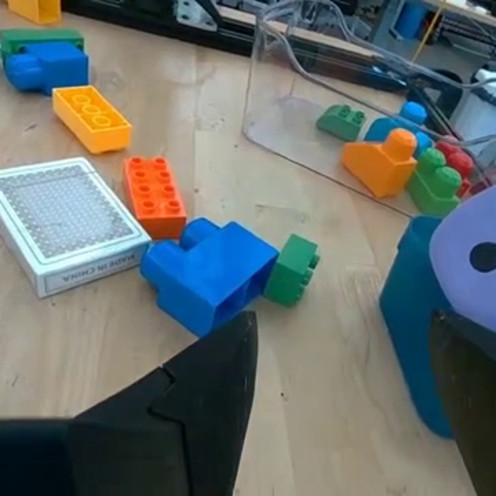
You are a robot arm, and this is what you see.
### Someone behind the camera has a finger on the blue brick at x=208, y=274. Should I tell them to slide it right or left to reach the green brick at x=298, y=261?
right

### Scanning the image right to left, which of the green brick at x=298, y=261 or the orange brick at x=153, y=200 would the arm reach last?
the orange brick

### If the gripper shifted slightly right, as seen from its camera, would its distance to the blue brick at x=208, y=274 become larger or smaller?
larger

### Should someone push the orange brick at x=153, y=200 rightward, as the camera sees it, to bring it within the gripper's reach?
yes

